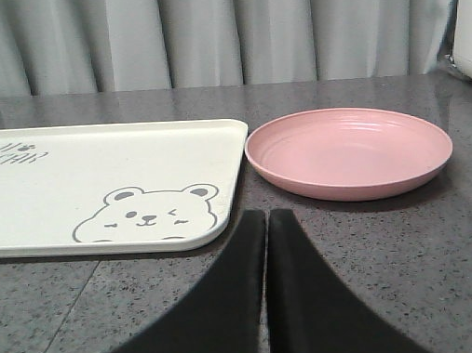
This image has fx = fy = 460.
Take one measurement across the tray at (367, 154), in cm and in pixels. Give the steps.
True size: about 18.6 cm
Edge pixels: (246, 154), (450, 154)
Size in the image = 450 - 246 = 204 px
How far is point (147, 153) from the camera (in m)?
0.520
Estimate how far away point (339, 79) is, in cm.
80.4
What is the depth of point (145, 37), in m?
0.779
